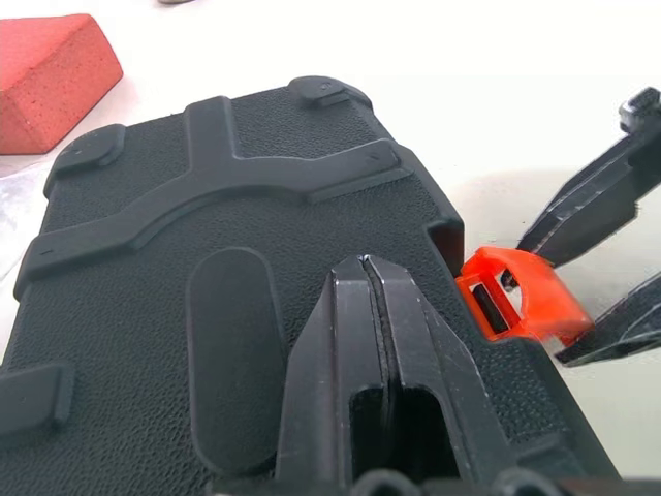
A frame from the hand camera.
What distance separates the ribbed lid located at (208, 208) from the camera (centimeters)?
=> 13
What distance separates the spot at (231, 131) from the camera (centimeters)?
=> 15
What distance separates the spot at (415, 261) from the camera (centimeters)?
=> 11
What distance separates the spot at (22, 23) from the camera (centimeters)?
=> 30
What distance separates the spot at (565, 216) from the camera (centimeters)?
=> 13
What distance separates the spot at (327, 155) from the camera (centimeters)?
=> 14
